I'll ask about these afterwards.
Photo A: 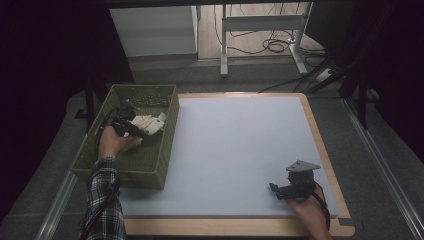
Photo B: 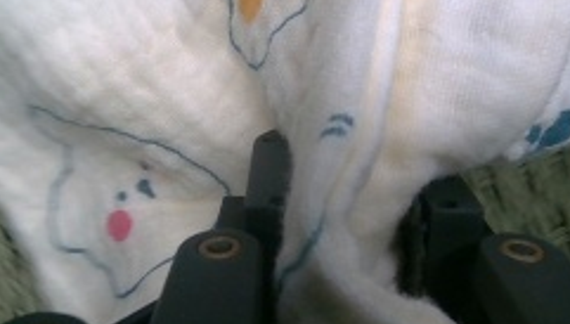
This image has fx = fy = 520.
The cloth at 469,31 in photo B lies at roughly 8.5 cm from the camera.
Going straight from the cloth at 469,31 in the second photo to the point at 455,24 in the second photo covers 0.3 cm.
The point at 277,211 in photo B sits 8.5 cm from the camera.
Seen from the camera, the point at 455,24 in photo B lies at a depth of 8.6 cm.
